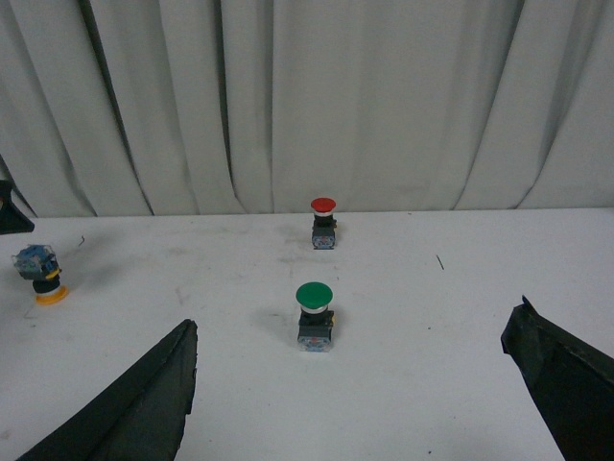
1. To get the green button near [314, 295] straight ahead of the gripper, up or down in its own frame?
Down
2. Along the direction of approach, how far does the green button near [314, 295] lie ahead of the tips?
About 247 mm
